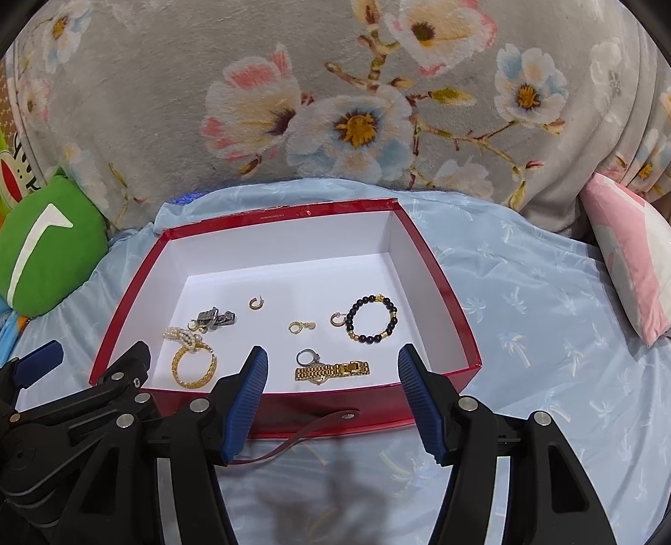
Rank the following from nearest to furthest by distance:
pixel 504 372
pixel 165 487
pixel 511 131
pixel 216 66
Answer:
pixel 165 487 → pixel 504 372 → pixel 216 66 → pixel 511 131

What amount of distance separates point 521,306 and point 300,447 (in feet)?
1.075

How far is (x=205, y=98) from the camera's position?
0.323m

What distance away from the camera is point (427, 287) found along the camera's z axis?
10.32 inches

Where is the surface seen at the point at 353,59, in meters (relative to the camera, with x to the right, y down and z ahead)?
(0.026, -0.301, 0.294)

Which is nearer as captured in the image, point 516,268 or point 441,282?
point 441,282

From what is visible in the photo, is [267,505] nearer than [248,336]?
Yes

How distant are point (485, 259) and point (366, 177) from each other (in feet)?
0.808

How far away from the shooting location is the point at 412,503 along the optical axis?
15.2 centimetres

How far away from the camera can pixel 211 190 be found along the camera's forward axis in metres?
0.470

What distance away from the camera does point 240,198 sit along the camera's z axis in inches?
17.26

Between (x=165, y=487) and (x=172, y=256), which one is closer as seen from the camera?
(x=165, y=487)

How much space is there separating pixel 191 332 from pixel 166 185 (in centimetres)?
33.3

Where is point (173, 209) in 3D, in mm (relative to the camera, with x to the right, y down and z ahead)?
(-315, -126, 451)

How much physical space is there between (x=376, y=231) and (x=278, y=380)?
0.229 meters

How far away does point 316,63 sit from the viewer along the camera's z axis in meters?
0.300

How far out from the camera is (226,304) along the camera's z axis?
0.331m

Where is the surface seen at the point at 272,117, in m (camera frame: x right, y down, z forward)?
(-0.098, -0.243, 0.367)

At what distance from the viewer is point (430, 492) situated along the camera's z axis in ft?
0.516

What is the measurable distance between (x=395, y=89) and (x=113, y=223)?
0.643 meters

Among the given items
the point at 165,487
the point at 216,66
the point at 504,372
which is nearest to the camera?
the point at 165,487

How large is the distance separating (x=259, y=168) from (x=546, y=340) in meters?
0.519

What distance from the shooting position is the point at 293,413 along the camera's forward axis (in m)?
0.170
